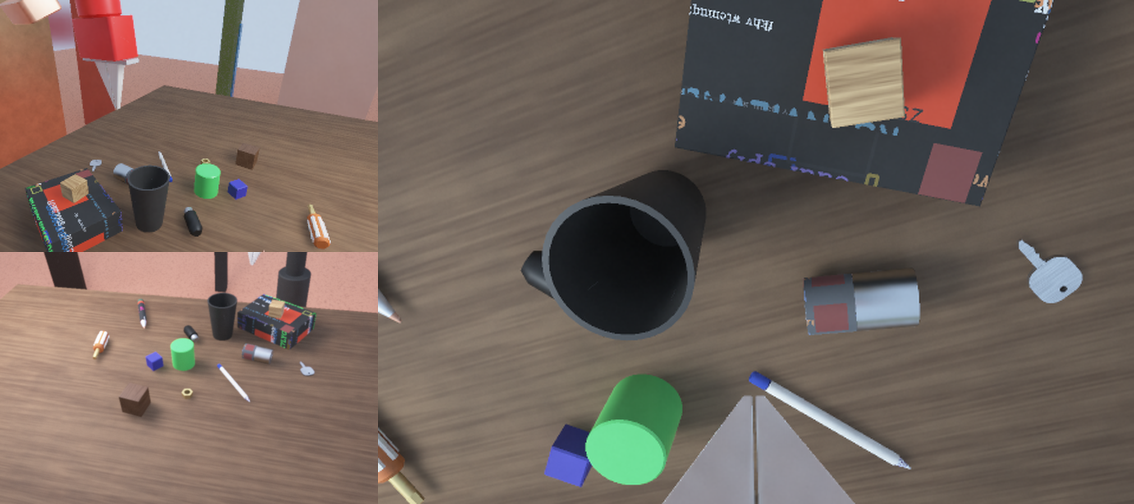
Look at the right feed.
Q: The gripper tips — how far from the pen located at x=826, y=419 in centimetres? Reply in plain English.
A: I'd put it at 23.3 centimetres.
Q: what's the in-plane offset to the block located at x=569, y=457 from the tool tip's line
Use centimetres. Reply in plain English.
A: Needs 11.9 centimetres to the left and 15.4 centimetres down to point at the block located at x=569, y=457.
Q: Tell me how far the end effector's fingertips are from the key. Use centimetres. Reply in plain English.
A: roughly 24.4 centimetres
Q: Is the gripper pointing at the box located at x=784, y=94 tightly enough, meaning within 4.3 centimetres?
A: no
Q: Would moving the gripper 20 centimetres in its pointing direction leave it still before the box located at x=784, y=94?
A: no
